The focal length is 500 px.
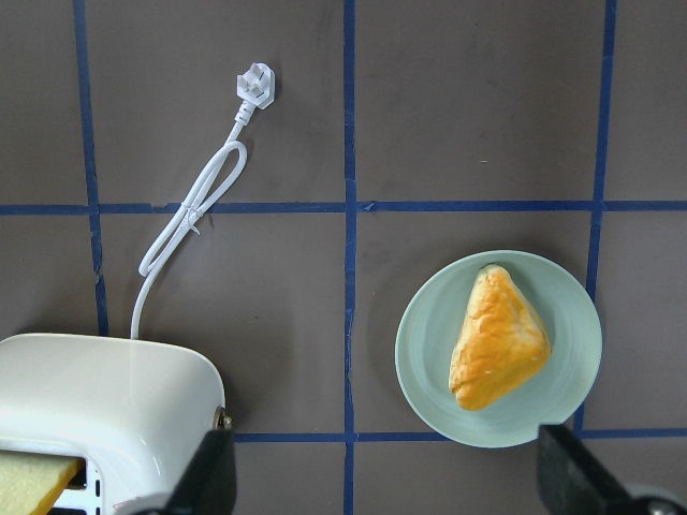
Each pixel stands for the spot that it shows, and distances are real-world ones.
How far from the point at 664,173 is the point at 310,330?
363 mm

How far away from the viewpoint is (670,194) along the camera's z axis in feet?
1.522

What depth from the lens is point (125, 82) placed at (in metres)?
0.444

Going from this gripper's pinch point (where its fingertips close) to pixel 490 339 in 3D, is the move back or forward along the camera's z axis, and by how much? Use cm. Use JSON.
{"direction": "forward", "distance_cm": 27.6}

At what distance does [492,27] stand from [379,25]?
0.325 ft

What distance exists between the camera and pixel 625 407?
50.0cm

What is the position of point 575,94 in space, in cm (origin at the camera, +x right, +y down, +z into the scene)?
(20.7, -14.6, 44.8)

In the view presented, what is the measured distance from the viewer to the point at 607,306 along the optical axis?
0.482 meters

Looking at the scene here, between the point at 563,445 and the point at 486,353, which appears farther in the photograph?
the point at 486,353

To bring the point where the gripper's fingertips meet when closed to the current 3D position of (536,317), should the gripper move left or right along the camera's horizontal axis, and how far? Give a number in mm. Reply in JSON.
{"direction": "right", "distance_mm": 161}

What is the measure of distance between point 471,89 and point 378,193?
0.406 feet

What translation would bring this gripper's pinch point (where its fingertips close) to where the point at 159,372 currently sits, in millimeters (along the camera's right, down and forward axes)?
(-168, 39, 258)

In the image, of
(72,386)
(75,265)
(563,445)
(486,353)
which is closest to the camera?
(563,445)

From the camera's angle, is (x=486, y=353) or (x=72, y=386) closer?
(x=72, y=386)

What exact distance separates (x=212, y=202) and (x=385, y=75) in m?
0.194

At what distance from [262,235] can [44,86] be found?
0.770 feet

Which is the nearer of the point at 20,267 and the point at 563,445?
the point at 563,445

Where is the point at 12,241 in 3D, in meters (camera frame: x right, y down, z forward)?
(-0.315, -0.015, 0.470)

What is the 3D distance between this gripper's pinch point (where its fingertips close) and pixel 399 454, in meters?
0.378

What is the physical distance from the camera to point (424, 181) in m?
0.460

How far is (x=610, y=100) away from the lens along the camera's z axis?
0.449 metres

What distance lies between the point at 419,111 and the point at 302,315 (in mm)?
220

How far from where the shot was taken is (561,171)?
460 millimetres

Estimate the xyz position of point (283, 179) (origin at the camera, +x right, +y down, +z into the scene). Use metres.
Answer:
(-0.057, -0.072, 0.459)

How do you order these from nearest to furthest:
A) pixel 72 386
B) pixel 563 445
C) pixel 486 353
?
pixel 563 445 < pixel 72 386 < pixel 486 353

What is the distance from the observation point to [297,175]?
458 mm

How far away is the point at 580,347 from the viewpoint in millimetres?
472
